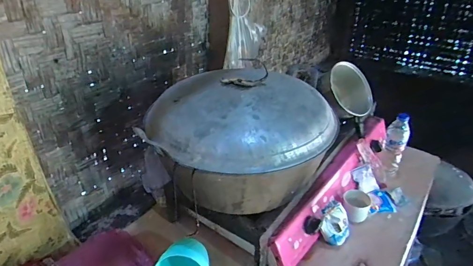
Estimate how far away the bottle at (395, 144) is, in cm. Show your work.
Edges: (405, 113), (386, 171)
Physical size ≈ 18.8 cm
Apparent size = √((405 - 386)² + (171 - 113)²) = 61 px
Focal length ≈ 340 px
Depth = focal length × physical size / apparent size = 340 × 18.8 / 61 = 104.8 cm
